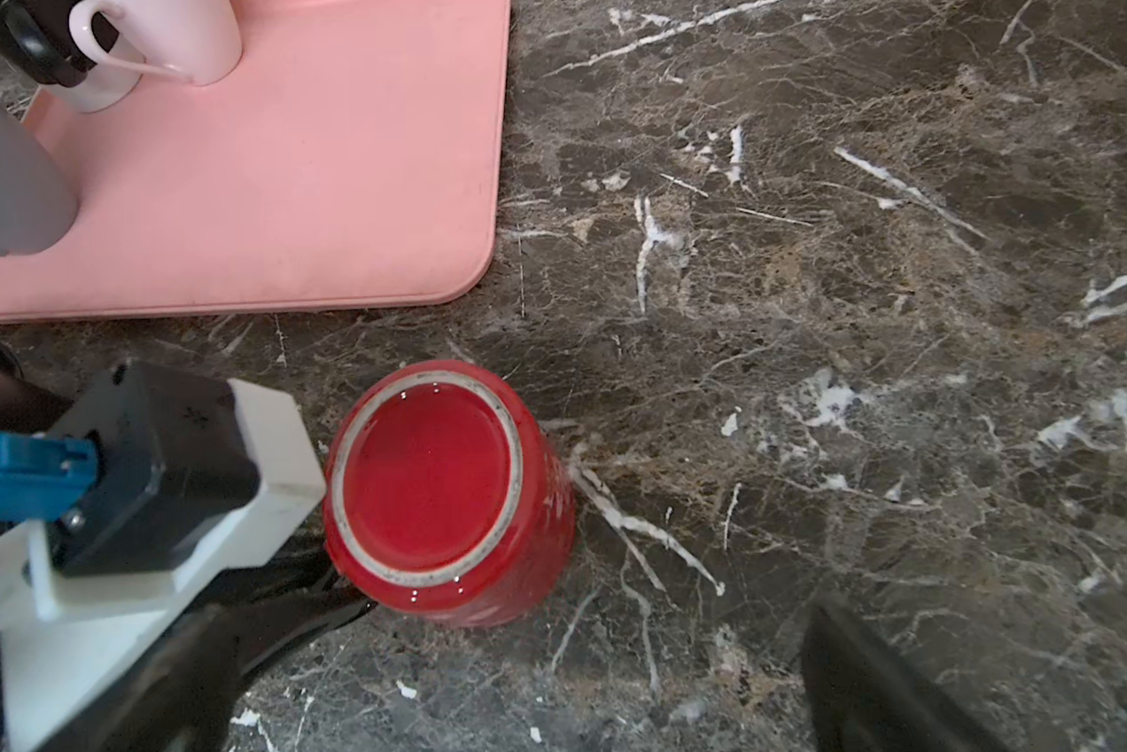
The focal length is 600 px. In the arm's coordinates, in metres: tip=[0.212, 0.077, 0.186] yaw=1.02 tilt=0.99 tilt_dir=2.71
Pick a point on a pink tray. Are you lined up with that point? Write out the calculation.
Pink tray: pixel (298, 186)
Spot straight below the gripper: (597, 651)
Error right in the picture ≈ -0.181 m
Error up in the picture ≈ 0.248 m
Picture right, in the arm's axes = (cos(yaw), sin(yaw)) = (cos(1.02), sin(1.02)) = (0.523, 0.852)
Picture up, in the arm's axes = (-sin(yaw), cos(yaw)) = (-0.852, 0.523)
Move = error right × picture right + error up × picture up = -0.181 × (0.523, 0.852) + 0.248 × (-0.852, 0.523) = (-0.306, -0.025) m
Target = tip + move = (0.212, 0.077) + (-0.306, -0.025) = (-0.094, 0.052) m
Distance to move = √((-0.306)² + (-0.025)²) = 0.307 m
Lined up (within 0.02 m)? 0.307 ≥ 0.02, so no
